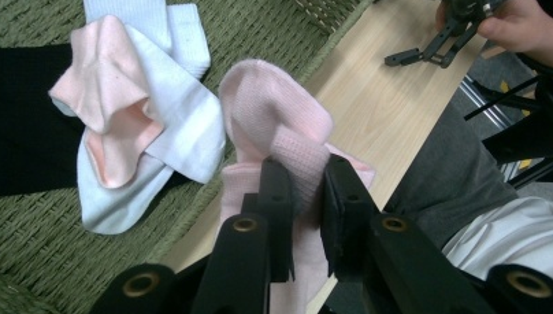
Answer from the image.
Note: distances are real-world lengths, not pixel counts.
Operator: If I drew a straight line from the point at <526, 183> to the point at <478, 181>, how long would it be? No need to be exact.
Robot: 118 centimeters
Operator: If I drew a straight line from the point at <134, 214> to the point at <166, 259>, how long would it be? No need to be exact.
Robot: 5 centimeters
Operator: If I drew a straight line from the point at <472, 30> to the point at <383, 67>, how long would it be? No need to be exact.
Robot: 10 centimeters
